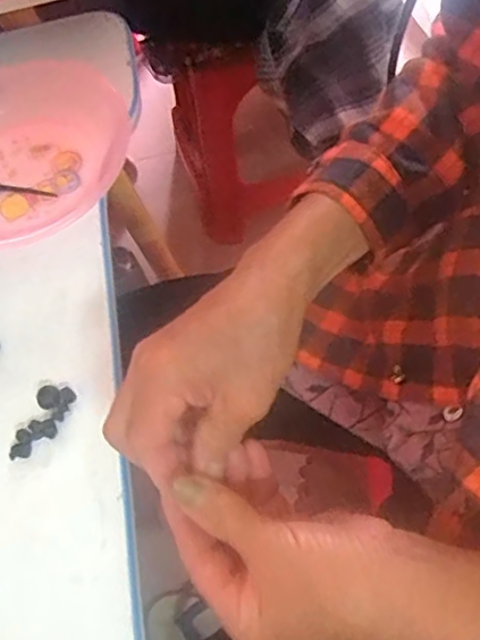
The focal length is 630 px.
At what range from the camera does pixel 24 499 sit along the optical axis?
0.40 meters

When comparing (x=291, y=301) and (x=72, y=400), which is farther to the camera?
(x=72, y=400)

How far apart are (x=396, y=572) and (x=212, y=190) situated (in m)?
0.84

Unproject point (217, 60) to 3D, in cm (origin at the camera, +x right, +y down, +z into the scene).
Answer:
(-3.2, -36.9, 87.1)

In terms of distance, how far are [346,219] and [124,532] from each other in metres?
0.23

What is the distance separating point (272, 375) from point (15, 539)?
0.651 feet

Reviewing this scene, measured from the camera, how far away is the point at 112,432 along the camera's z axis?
1.134ft

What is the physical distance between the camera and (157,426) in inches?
12.31

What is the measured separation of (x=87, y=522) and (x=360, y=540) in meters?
0.17

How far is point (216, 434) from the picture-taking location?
1.097ft

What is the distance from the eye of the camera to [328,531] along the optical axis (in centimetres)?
32.2

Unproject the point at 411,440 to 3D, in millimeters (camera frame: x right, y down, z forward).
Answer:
(100, 70, 390)

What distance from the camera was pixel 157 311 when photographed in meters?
0.58

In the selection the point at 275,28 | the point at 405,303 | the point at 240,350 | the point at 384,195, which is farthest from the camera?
the point at 275,28

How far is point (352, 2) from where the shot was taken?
765 mm

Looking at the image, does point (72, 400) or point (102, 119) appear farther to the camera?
point (102, 119)

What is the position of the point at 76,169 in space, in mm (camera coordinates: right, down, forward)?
(-138, -127, 518)

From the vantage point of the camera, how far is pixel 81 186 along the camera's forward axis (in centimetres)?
50.6

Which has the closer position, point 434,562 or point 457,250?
point 434,562

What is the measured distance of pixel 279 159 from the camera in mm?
1400

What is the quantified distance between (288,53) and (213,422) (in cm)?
61.7

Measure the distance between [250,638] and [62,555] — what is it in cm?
13.1

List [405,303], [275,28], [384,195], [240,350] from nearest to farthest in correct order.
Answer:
1. [240,350]
2. [384,195]
3. [405,303]
4. [275,28]
